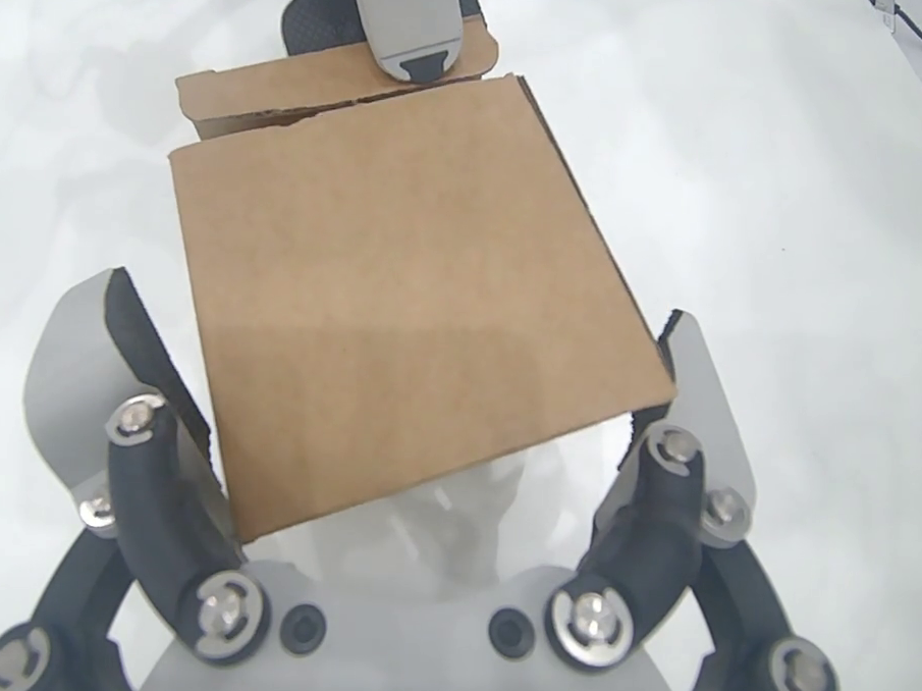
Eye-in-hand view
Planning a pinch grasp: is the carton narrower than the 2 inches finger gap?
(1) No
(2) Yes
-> 1
